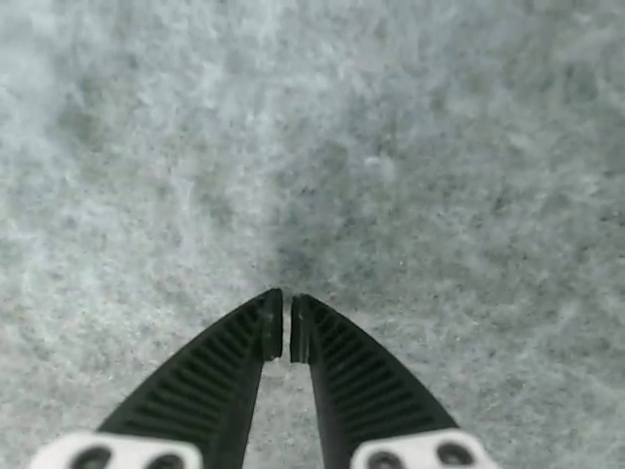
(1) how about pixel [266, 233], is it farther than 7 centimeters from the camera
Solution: Yes
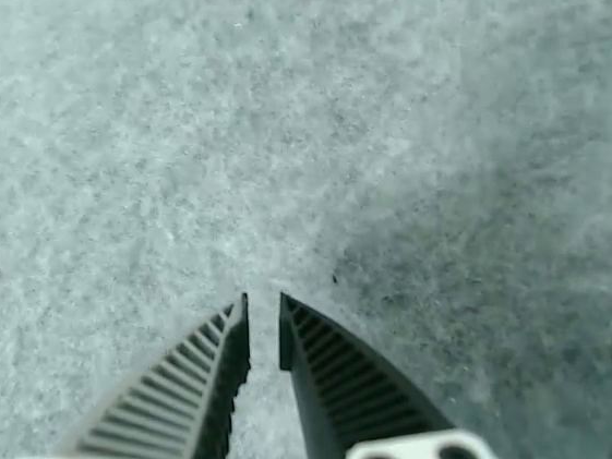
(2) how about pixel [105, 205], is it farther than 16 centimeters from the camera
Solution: Yes
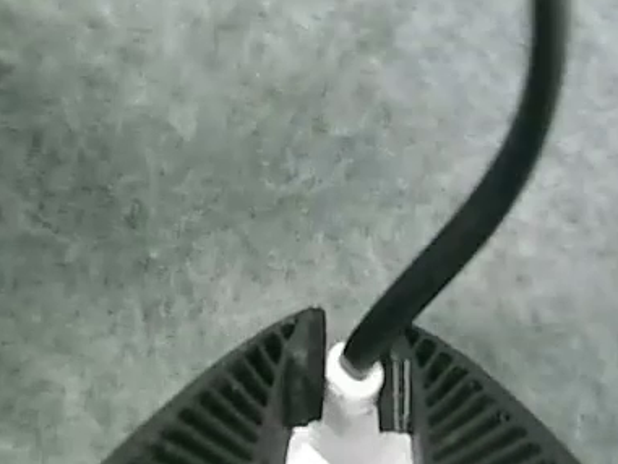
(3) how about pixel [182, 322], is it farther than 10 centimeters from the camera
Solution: Yes
